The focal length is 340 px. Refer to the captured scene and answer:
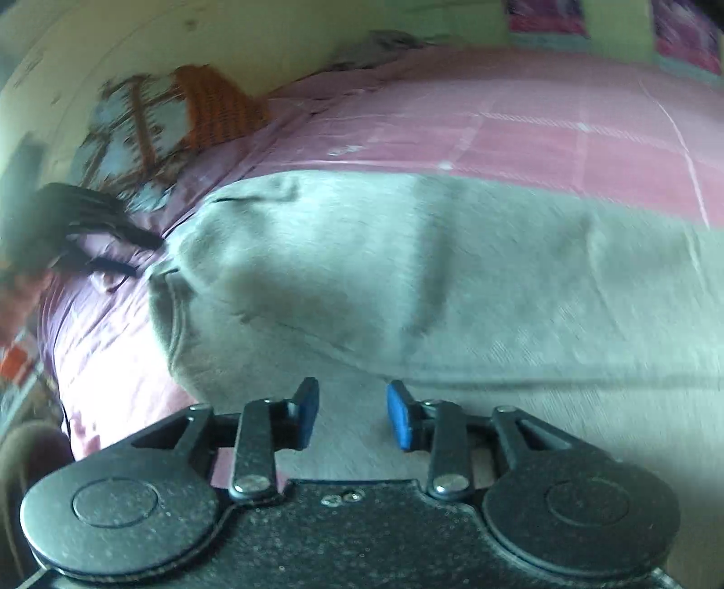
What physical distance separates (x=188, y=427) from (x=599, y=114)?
2.383ft

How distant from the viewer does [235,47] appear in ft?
2.72

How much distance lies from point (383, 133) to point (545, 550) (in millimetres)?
628

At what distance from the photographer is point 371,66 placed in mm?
945

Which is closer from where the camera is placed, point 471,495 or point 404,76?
point 471,495

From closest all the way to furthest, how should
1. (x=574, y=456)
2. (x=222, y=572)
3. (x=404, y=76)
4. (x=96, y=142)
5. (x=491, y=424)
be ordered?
(x=222, y=572) < (x=574, y=456) < (x=491, y=424) < (x=96, y=142) < (x=404, y=76)

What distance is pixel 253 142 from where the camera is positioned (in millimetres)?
688

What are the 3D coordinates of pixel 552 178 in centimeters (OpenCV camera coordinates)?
(23.7, -16.0, 33.5)

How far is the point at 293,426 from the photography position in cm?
9.9

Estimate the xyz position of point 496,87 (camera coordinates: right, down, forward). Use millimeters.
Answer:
(335, -533, 626)

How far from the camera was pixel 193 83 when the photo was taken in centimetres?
64.9

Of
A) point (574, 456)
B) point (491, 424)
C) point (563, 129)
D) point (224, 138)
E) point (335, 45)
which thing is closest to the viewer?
point (574, 456)

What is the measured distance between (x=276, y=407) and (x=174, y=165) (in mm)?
737

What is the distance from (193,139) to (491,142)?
61.6 centimetres

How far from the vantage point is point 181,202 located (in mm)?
612

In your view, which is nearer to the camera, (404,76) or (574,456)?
(574,456)

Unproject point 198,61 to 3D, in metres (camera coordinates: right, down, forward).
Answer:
(-0.490, -0.779, 0.754)

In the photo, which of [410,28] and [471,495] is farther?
[410,28]

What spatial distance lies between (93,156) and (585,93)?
1098 mm

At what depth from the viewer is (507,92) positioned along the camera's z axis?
0.59 meters

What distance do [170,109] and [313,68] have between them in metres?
0.79

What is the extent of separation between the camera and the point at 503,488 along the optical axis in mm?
53

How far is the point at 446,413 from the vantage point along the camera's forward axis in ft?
0.29
